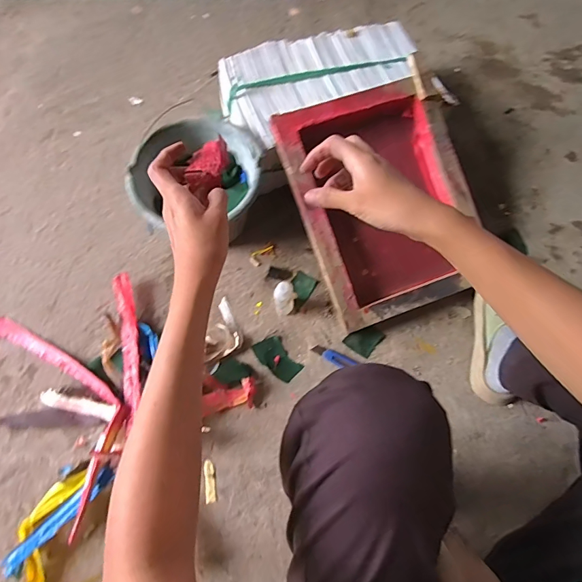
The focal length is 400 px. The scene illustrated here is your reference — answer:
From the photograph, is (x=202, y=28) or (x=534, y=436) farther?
(x=202, y=28)

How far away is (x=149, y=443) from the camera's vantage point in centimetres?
27.8

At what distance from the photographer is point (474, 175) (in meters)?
0.915

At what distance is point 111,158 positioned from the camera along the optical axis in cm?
93.4

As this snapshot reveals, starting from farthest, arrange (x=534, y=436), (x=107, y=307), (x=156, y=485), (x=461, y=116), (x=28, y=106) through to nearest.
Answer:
(x=28, y=106) > (x=461, y=116) > (x=107, y=307) > (x=534, y=436) > (x=156, y=485)

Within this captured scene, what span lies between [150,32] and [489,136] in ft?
3.043

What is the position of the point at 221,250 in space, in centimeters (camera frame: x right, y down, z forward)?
(-6.1, -3.5, 35.5)

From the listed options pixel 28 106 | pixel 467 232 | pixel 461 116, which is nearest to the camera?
pixel 467 232

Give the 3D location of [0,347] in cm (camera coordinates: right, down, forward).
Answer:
(-55.2, 10.8, 75.2)

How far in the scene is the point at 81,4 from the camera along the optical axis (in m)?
1.143

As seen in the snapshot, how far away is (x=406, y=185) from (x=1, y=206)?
0.928 meters

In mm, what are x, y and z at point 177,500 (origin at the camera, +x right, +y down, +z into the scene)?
(-77, 142, 268)

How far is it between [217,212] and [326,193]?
0.322 feet

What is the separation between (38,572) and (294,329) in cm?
55.8

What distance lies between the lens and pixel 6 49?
3.580 ft

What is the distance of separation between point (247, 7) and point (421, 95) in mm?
688

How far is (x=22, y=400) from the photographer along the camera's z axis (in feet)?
2.345

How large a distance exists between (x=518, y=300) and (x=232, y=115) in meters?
0.709

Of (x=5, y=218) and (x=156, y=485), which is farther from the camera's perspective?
(x=5, y=218)

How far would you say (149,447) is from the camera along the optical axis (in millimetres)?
277

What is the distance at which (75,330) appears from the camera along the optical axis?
76.5 centimetres

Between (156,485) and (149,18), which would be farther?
(149,18)

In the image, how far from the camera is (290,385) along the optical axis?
2.387 ft
